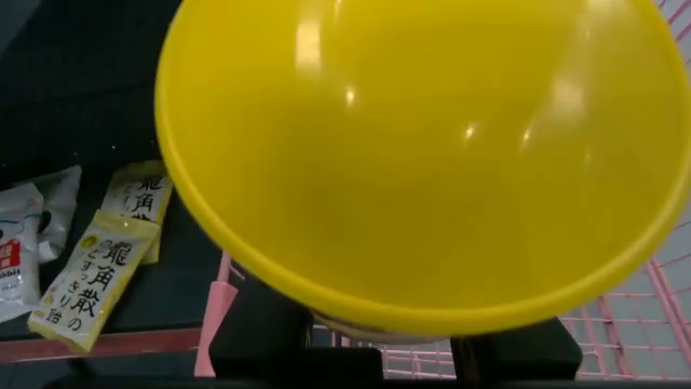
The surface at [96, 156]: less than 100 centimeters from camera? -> yes
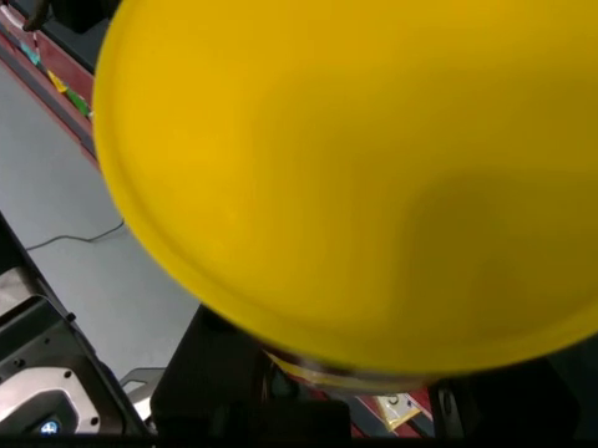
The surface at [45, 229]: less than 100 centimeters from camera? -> no
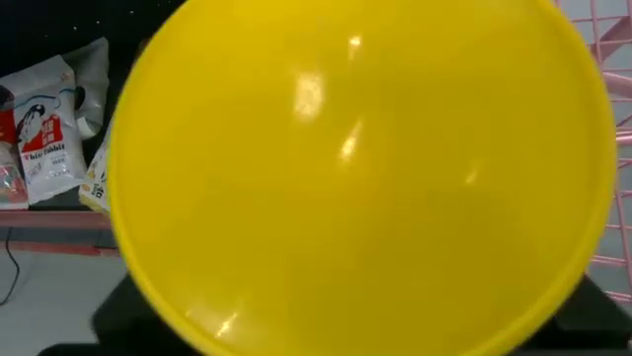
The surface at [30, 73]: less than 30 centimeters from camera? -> no
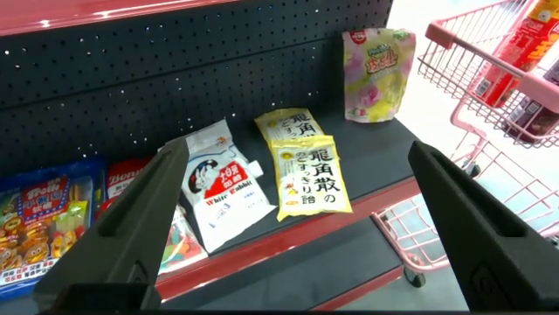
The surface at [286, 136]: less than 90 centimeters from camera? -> yes
